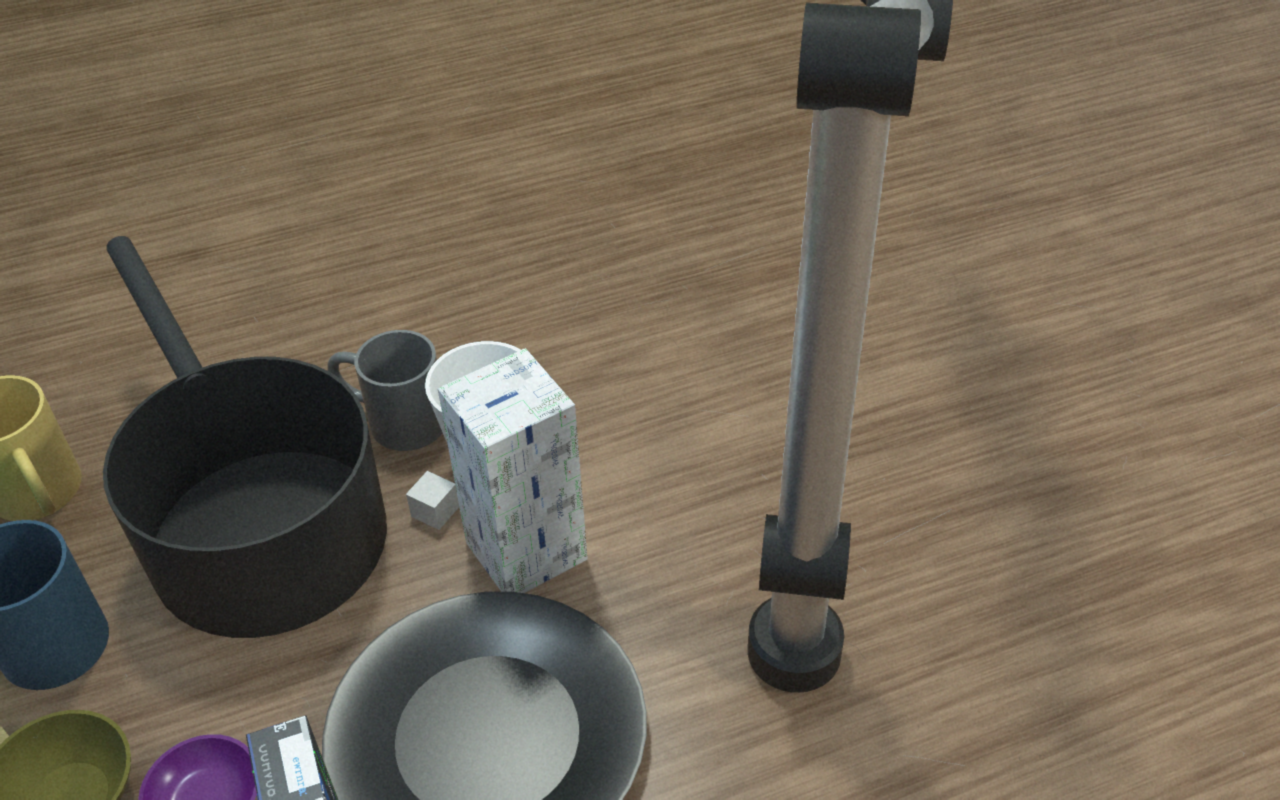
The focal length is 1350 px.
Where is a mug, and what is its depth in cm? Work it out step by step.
Location: (395, 404)
Endpoints: (372, 338), (419, 447)
Size in the image = √((419 - 372)² + (447 - 338)²) = 119 px
True size ≈ 10.3 cm
Depth = focal length × true size / size in the image = 1350 × 10.3 / 119 = 116.8 cm
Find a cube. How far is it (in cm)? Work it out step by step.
Location: (432, 500)
Endpoints: (422, 521), (443, 478)
Size in the image = √((443 - 422)² + (521 - 478)²) = 48 px
True size ≈ 4.0 cm
Depth = focal length × true size / size in the image = 1350 × 4.0 / 48 = 112.5 cm
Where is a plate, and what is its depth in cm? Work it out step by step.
Location: (487, 706)
Endpoints: (333, 695), (643, 695)
Size in the image = 643 - 333 = 310 px
True size ≈ 22.8 cm
Depth = focal length × true size / size in the image = 1350 × 22.8 / 310 = 99.3 cm
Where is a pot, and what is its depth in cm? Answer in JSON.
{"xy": [243, 483], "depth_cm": 115.5}
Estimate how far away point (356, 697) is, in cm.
99.4
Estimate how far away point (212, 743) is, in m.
0.969
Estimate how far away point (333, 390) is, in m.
1.098
